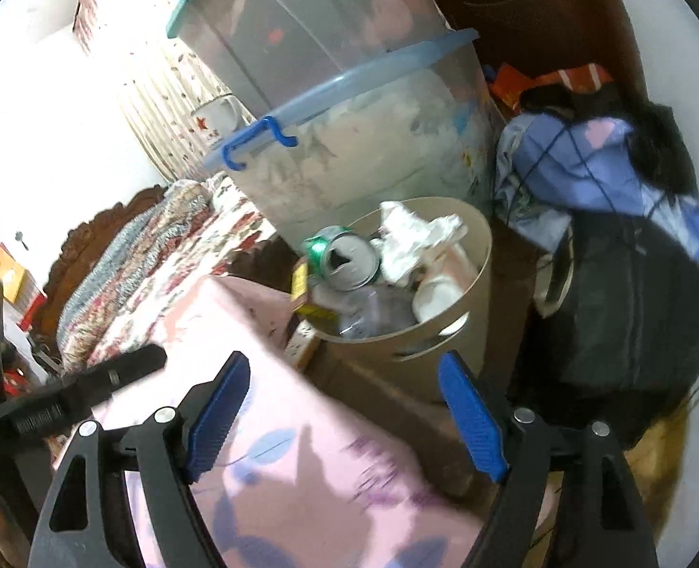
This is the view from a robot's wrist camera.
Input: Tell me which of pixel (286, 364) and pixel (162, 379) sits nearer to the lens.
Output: Pixel (286, 364).
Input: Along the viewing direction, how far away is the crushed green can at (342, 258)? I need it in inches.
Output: 11.2 inches.
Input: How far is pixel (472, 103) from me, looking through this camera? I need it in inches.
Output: 16.4 inches.
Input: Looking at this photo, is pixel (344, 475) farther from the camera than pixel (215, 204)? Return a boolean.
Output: False
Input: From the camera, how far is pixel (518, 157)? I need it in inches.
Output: 17.7 inches.
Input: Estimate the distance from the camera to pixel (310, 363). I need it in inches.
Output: 21.8 inches.
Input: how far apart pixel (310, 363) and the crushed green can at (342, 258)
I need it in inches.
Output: 13.0 inches.
